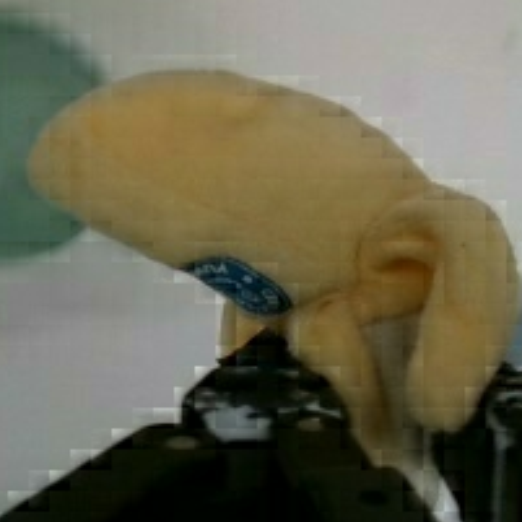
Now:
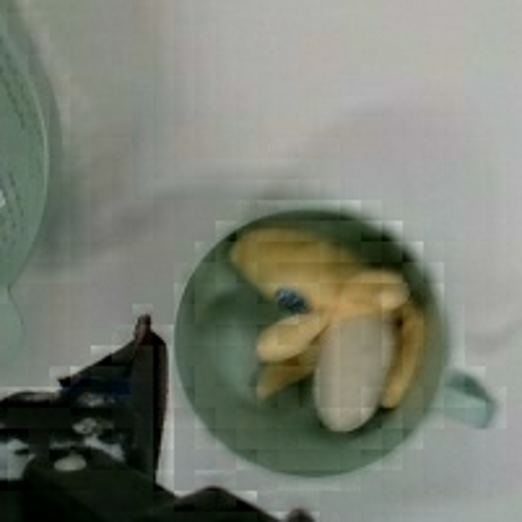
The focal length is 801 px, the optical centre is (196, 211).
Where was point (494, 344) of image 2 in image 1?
out of view
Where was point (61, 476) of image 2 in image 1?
on the gripper
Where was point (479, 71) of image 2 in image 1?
out of view
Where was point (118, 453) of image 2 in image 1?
on the gripper
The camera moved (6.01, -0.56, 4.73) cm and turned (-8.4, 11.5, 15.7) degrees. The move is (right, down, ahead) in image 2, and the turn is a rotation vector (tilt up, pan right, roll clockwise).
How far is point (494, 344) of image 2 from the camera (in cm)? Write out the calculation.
In image 1: out of view, so can't triangulate
Depth by eye ≈ 38.6 cm
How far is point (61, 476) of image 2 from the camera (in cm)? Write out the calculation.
In image 1: it moves with the camera, so can't triangulate
Depth by eye ≈ 9.7 cm
